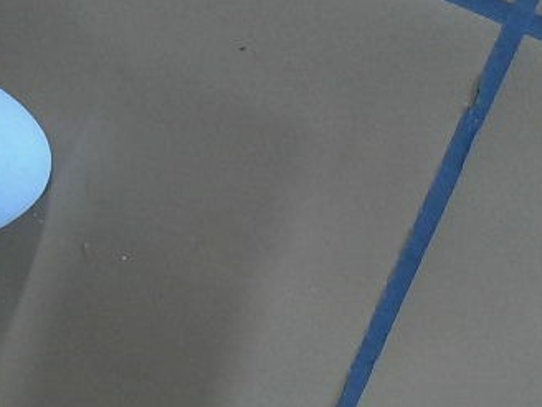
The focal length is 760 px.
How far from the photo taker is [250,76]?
1.151 feet

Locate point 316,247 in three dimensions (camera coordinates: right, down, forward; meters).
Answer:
(0.021, 0.020, 0.350)

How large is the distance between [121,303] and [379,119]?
0.147m

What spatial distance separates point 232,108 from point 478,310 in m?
0.145

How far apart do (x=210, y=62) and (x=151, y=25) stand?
0.105ft

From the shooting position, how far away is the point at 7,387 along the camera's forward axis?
364 mm

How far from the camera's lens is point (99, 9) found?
357 mm

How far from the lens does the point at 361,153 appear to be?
1.139ft

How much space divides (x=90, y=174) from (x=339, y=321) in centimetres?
13.4

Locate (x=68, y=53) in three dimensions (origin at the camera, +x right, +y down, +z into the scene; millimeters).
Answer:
(-93, -69, 358)

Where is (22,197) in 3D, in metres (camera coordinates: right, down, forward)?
(-0.105, -0.002, 0.327)

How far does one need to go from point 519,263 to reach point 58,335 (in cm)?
21.6

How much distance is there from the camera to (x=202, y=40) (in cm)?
35.3

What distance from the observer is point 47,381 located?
36.3cm

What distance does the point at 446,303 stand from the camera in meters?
0.345

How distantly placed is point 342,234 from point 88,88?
13.5 cm

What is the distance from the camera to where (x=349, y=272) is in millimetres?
349

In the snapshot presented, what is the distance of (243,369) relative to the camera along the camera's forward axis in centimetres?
35.4
